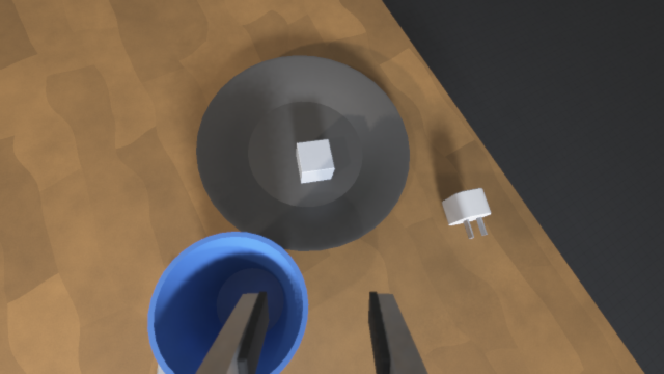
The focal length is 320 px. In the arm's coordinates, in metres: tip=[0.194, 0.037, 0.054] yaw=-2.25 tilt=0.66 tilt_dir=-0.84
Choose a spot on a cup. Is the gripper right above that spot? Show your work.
Cup: pixel (214, 294)
Where the gripper would land, going straight down: (306, 297)
Gap right in the image: about -0.068 m
Gap up in the image: about -0.001 m
Image right, in the arm's axes = (cos(yaw), sin(yaw)) = (cos(-2.25), sin(-2.25)) = (-0.628, -0.778)
Image up, in the arm's axes = (-sin(yaw), cos(yaw)) = (0.778, -0.628)
Move = gap right * image right + gap up * image up = -0.068 * (-0.628, -0.778) + (-0.001) * (0.778, -0.628) = (0.042, 0.054) m
New position = tip + move = (0.194, 0.037) + (0.042, 0.054) = (0.236, 0.091) m
Distance to move = sqrt(0.042^2 + 0.054^2) = 0.068 m
Lined up (within 0.02 m)? 0.068 >= 0.02, so no
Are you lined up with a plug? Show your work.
Plug: pixel (467, 209)
Where the gripper would land, going straight down: (306, 297)
Gap right in the image: about 0.137 m
Gap up in the image: about 0.068 m
Image right, in the arm's axes = (cos(yaw), sin(yaw)) = (cos(-2.25), sin(-2.25)) = (-0.628, -0.778)
Image up, in the arm's axes = (-sin(yaw), cos(yaw)) = (0.778, -0.628)
Move = gap right * image right + gap up * image up = 0.137 * (-0.628, -0.778) + 0.068 * (0.778, -0.628) = (-0.033, -0.149) m
New position = tip + move = (0.194, 0.037) + (-0.033, -0.149) = (0.161, -0.112) m
Distance to move = sqrt((-0.033)^2 + (-0.149)^2) = 0.153 m
Lined up (within 0.02 m)? 0.153 >= 0.02, so no
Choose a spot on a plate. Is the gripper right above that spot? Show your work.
Plate: pixel (267, 161)
Where the gripper would land, going straight down: (306, 297)
Gap right in the image: about -0.035 m
Gap up in the image: about 0.117 m
Image right, in the arm's axes = (cos(yaw), sin(yaw)) = (cos(-2.25), sin(-2.25)) = (-0.628, -0.778)
Image up, in the arm's axes = (-sin(yaw), cos(yaw)) = (0.778, -0.628)
Move = gap right * image right + gap up * image up = -0.035 * (-0.628, -0.778) + 0.117 * (0.778, -0.628) = (0.113, -0.046) m
New position = tip + move = (0.194, 0.037) + (0.113, -0.046) = (0.307, -0.009) m
Distance to move = sqrt(0.113^2 + (-0.046)^2) = 0.122 m
Lined up (within 0.02 m)? 0.122 >= 0.02, so no
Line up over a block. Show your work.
Block: pixel (314, 160)
Where the gripper would land, going straight down: (306, 297)
Gap right in the image: about 0.007 m
Gap up in the image: about 0.108 m
Image right, in the arm's axes = (cos(yaw), sin(yaw)) = (cos(-2.25), sin(-2.25)) = (-0.628, -0.778)
Image up, in the arm's axes = (-sin(yaw), cos(yaw)) = (0.778, -0.628)
Move = gap right * image right + gap up * image up = 0.007 * (-0.628, -0.778) + 0.108 * (0.778, -0.628) = (0.080, -0.073) m
New position = tip + move = (0.194, 0.037) + (0.080, -0.073) = (0.274, -0.036) m
Distance to move = sqrt(0.080^2 + (-0.073)^2) = 0.108 m
Already lined up (within 0.02 m)? 0.108 >= 0.02, so no
